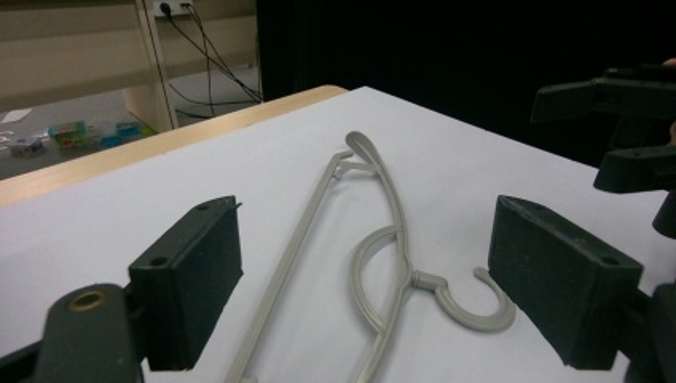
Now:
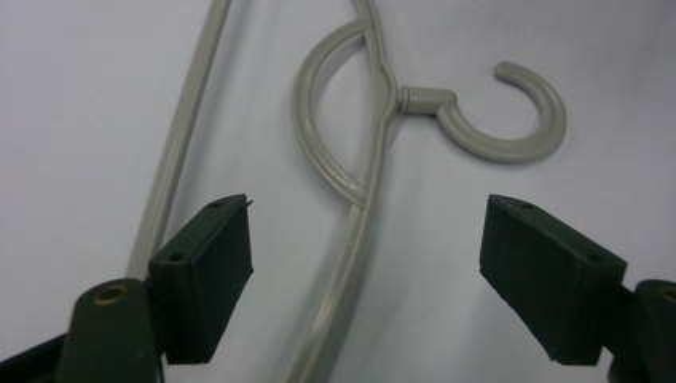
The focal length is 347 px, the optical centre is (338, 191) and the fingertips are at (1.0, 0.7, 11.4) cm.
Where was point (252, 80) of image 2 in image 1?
[325, 247]
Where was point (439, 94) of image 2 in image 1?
[437, 279]
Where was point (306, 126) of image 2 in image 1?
[356, 281]
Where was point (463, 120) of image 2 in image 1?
[450, 298]
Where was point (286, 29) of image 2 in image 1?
[349, 220]
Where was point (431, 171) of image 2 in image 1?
[428, 326]
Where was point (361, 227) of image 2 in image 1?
[381, 349]
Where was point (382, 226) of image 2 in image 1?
[394, 353]
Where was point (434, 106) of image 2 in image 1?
[433, 285]
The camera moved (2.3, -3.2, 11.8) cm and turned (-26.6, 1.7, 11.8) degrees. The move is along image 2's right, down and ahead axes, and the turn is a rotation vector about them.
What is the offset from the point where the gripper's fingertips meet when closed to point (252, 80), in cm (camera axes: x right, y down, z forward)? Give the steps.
Match in image 1: (325, 247)
Lens distortion: small
Without the rotation = (325, 247) rotated by (26.6, -1.7, -11.8) degrees = (309, 86)
Shift in x = 309 - 252 = 57 px
Pixels from centre = 309 - 338 = -29 px
Depth = (focal length * move right - pixels from centre * move ahead) / shift = (347 * 2.3 - (-29) * 11.8) / 57 = (798.1 - (-342.2)) / 57 = 1140.3 / 57 = 20.0 cm
Right of the camera = (x - centre x) * depth / focal length = (252 - 338) * 20.0 / 347 = -5.0 cm
Down from the camera = (y - centre y) * depth / focal length = (80 - 191) * 20.0 / 347 = -6.4 cm
Offset = (right, down, depth) - fingertips = (-5.0, -6.4, 20.0) - (1.0, 0.7, 11.4) = (-6.0, -7.1, 8.6) cm
Between the fingers? no
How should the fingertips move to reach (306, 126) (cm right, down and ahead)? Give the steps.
Match in image 1: (356, 281)
Lens distortion: small
Without the rotation = (356, 281) rotated by (26.6, -1.7, -11.8) degrees = (347, 113)
Shift in x = 347 - 306 = 41 px
Pixels from centre = 347 - 338 = 9 px
Depth = (focal length * move right - pixels from centre * move ahead) / shift = (347 * 2.3 - 9 * 11.8) / 41 = (798.1 - 106.2) / 41 = 691.9 / 41 = 16.9 cm
Right of the camera = (x - centre x) * depth / focal length = (306 - 338) * 16.9 / 347 = -1.6 cm
Down from the camera = (y - centre y) * depth / focal length = (126 - 191) * 16.9 / 347 = -3.2 cm
Offset = (right, down, depth) - fingertips = (-1.6, -3.2, 16.9) - (1.0, 0.7, 11.4) = (-2.6, -3.9, 5.5) cm
Between the fingers? no
